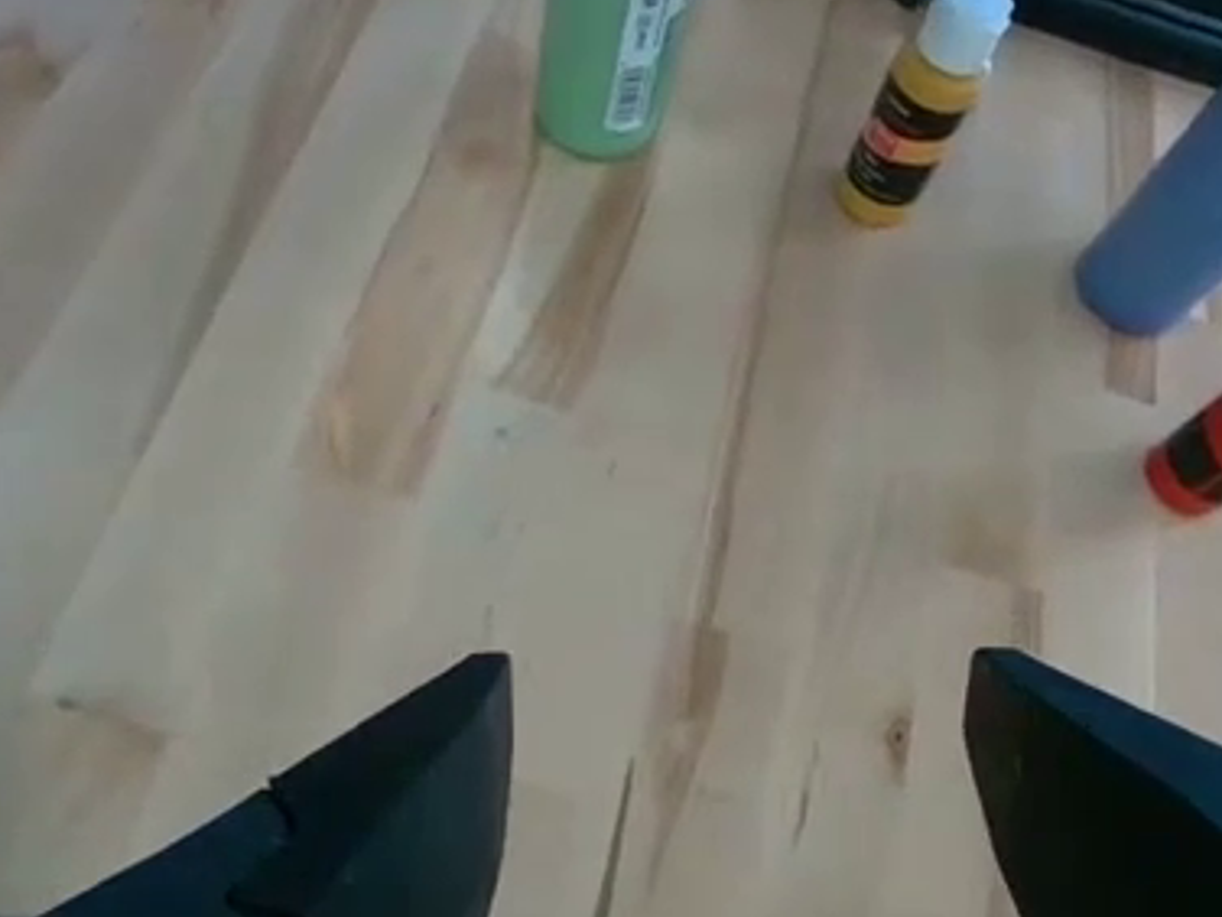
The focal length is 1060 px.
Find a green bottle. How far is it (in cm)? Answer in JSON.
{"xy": [599, 8], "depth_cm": 36.2}
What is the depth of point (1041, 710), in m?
0.09
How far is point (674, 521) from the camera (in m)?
0.36
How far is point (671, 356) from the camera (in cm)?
39.1
